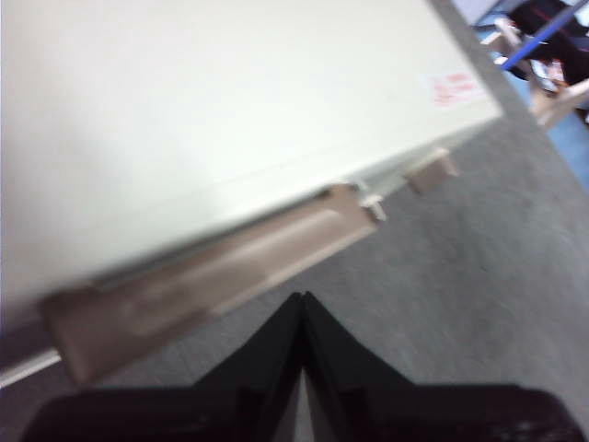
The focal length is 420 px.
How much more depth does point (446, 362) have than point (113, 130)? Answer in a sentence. Along the viewing axis, point (446, 362) lies beyond point (113, 130) by 0.300 m.
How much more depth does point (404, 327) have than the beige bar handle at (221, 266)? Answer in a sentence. Along the viewing axis, point (404, 327) lies beyond the beige bar handle at (221, 266) by 0.284 m.
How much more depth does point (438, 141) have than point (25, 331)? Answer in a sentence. Along the viewing axis, point (438, 141) lies beyond point (25, 331) by 0.084 m.
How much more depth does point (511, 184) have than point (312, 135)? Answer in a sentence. Along the viewing axis, point (511, 184) lies beyond point (312, 135) by 0.462 m.
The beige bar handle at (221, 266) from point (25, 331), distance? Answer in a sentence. The Euclidean distance from the beige bar handle at (221, 266) to point (25, 331) measures 0.073 m.
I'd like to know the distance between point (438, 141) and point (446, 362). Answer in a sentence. A straight line from point (438, 141) to point (446, 362) would be 0.297 m long.
